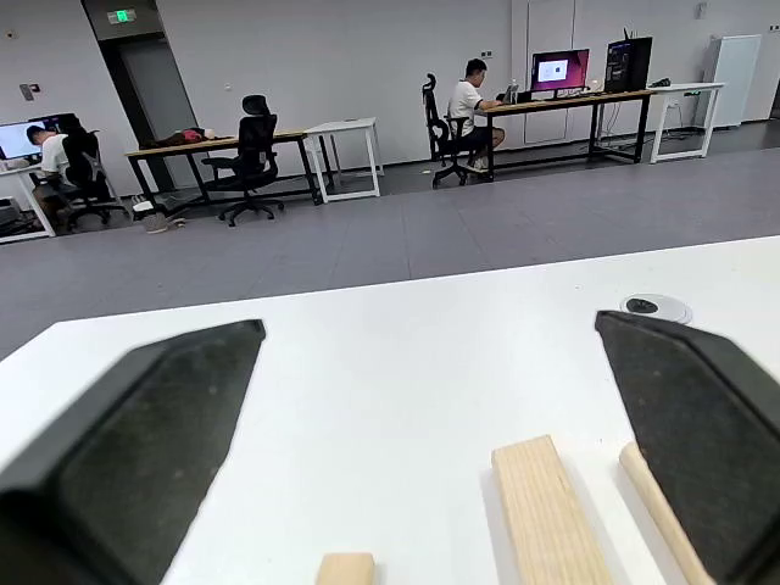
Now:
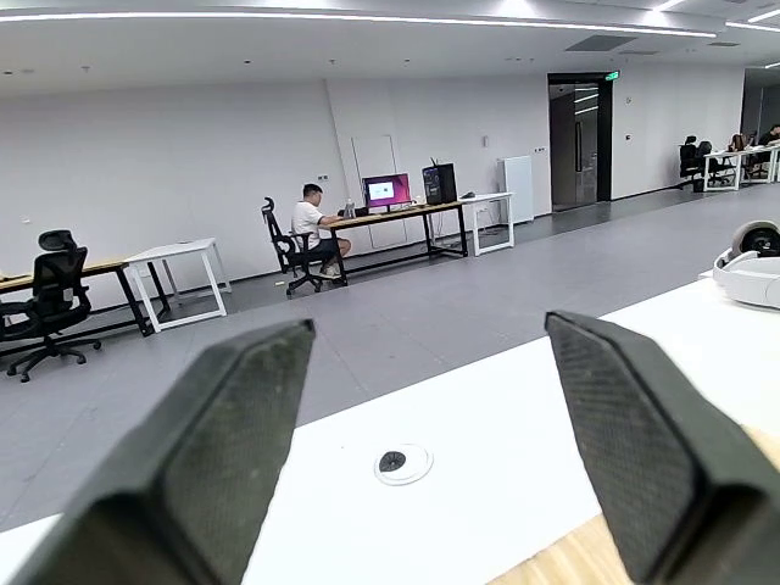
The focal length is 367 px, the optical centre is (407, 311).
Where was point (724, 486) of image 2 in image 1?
on the gripper
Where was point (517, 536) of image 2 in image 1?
out of view
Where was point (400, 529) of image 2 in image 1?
hidden
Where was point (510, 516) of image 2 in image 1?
out of view
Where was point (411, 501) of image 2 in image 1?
hidden
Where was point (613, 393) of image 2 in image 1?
on the gripper
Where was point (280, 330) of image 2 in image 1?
on the gripper
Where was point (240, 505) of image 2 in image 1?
on the gripper
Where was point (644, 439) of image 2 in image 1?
on the gripper
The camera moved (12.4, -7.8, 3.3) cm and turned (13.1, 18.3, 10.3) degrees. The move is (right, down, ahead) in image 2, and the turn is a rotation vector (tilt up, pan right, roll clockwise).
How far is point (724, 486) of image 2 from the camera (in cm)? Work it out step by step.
In image 1: it moves with the camera, so can't triangulate
Estimated depth ≈ 4.6 cm
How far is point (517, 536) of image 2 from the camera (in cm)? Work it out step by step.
In image 1: out of view, so can't triangulate
Estimated depth ≈ 29.7 cm
